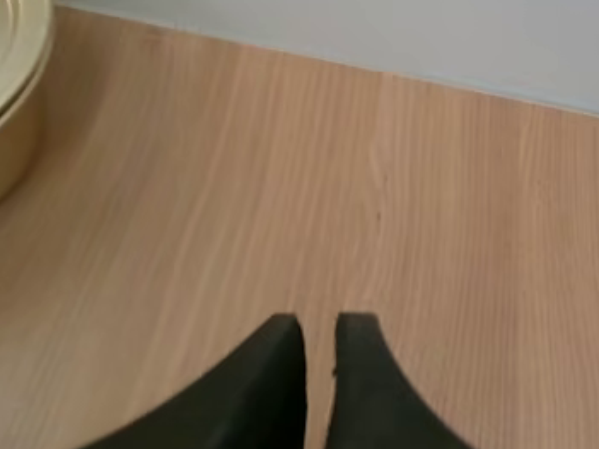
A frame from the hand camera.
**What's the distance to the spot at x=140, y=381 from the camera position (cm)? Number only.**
29.0

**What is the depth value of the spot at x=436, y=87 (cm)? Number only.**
37.5

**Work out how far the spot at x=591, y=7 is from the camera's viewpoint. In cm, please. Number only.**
30.6

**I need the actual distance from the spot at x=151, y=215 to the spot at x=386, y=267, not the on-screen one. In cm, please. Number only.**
11.4

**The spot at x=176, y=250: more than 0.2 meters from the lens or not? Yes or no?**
Yes

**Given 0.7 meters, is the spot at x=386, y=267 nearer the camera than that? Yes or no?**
Yes

